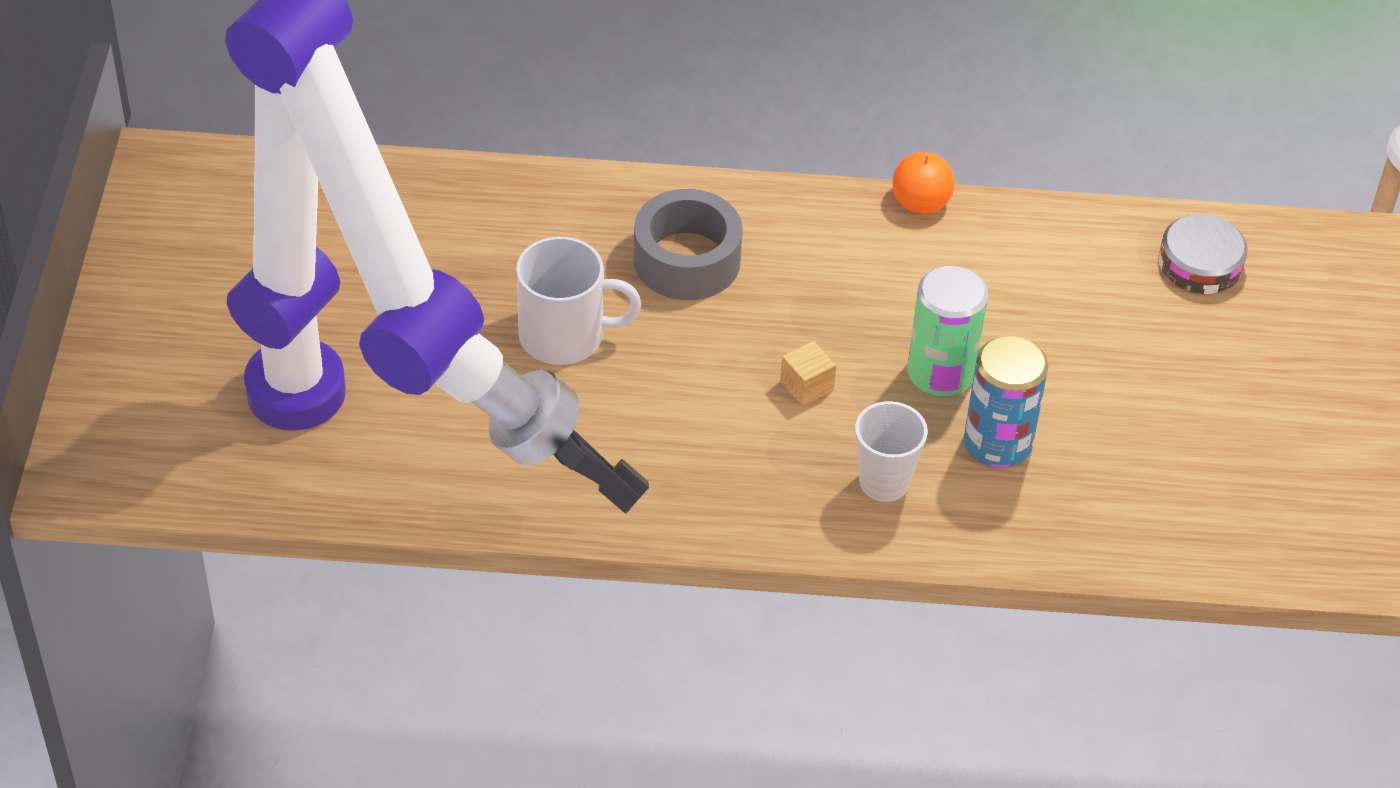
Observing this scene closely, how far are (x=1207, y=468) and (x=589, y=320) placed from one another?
603 millimetres

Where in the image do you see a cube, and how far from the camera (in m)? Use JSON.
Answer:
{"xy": [808, 373], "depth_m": 2.618}

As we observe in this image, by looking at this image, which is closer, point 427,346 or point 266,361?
point 427,346

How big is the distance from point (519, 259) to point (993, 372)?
46.7cm

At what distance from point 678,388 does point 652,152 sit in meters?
1.523

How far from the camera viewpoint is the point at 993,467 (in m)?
2.593

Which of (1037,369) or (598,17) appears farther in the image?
(598,17)

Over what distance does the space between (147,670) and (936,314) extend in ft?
3.661

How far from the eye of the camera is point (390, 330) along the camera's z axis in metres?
2.221

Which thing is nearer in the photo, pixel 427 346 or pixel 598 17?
pixel 427 346

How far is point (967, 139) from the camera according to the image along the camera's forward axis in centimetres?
416.8

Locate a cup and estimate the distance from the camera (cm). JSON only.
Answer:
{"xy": [888, 449], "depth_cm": 258.1}

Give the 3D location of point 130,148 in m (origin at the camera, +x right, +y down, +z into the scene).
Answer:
(-0.587, -0.253, 2.836)

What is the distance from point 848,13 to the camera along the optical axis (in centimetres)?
434.2

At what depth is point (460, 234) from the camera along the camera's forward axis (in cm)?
277.2

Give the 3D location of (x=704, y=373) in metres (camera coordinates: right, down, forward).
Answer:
(0.004, -0.020, 2.663)

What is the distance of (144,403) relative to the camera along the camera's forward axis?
261.7 centimetres

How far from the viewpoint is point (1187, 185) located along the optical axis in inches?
162.17

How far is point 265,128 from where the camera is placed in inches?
90.80
